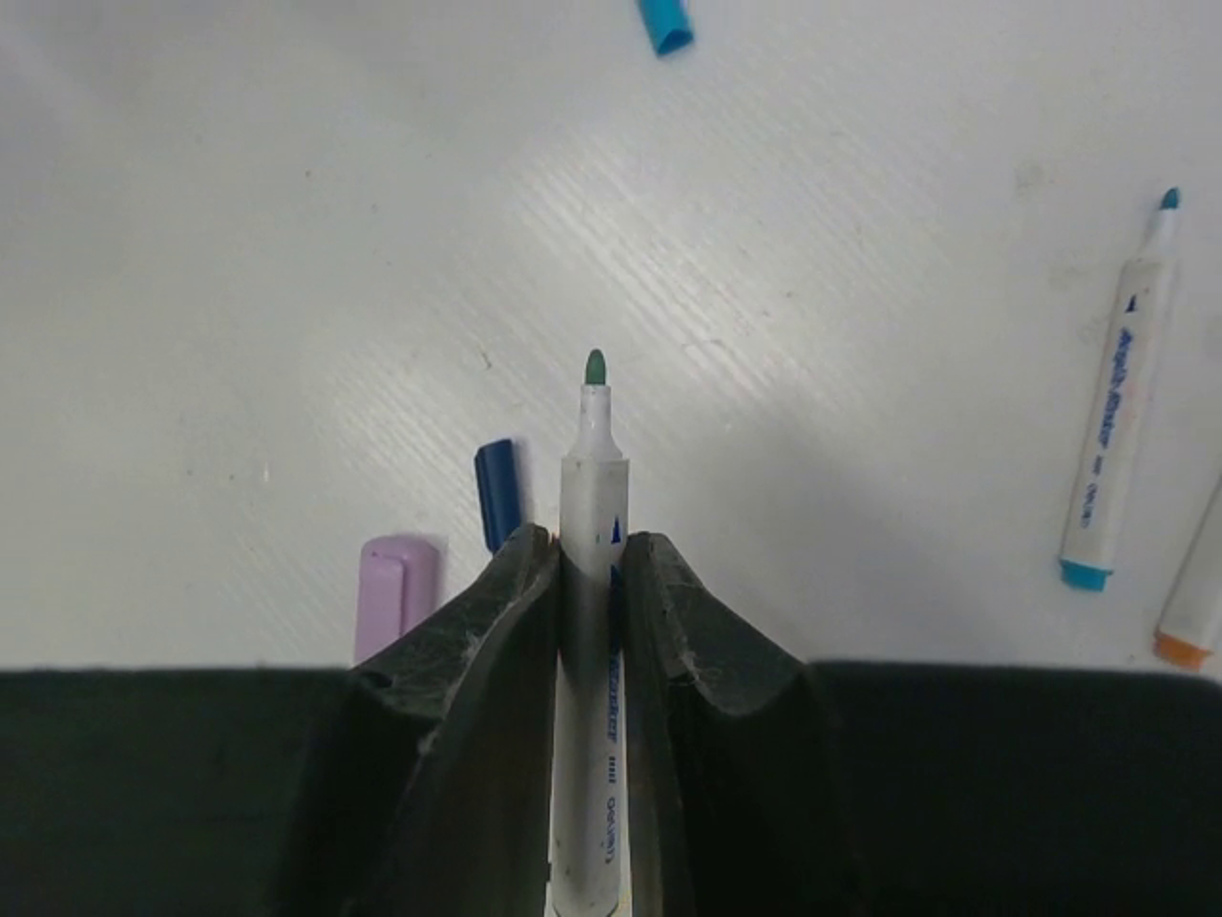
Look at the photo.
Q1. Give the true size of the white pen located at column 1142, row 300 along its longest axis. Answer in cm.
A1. 11.0

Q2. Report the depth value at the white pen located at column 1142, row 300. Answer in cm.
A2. 19.9

